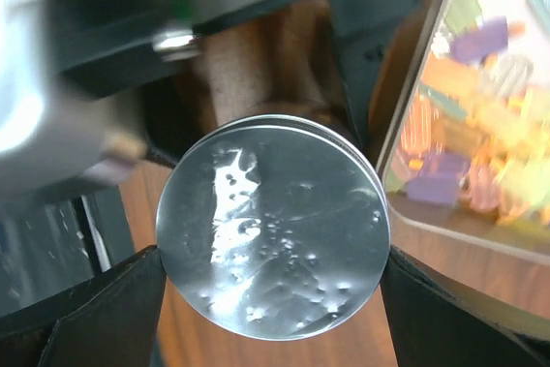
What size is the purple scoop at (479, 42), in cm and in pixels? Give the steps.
Physical span ≈ 2.9 cm
Endpoints: (452, 56), (508, 29)
Span in the image = sqrt((508 - 452)^2 + (56 - 29)^2) = 62 px
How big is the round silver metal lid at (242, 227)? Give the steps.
Physical span ≈ 8.0 cm
Endpoints: (157, 227), (388, 227)
Span in the image = 388 - 157 = 231 px
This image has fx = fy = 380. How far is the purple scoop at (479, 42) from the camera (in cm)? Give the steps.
Depth = focal length * physical span / span in the image = 380 * 2.9 / 62 = 17.8 cm
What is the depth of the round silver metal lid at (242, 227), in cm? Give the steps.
Depth = focal length * physical span / span in the image = 380 * 8.0 / 231 = 13.2 cm
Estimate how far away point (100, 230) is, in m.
0.261
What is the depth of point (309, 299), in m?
0.136
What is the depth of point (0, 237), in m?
0.258
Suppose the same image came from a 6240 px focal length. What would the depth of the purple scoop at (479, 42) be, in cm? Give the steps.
Depth = focal length * physical span / span in the image = 6240 * 2.9 / 62 = 291.9 cm
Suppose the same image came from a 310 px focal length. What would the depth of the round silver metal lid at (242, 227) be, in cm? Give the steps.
Depth = focal length * physical span / span in the image = 310 * 8.0 / 231 = 10.7 cm
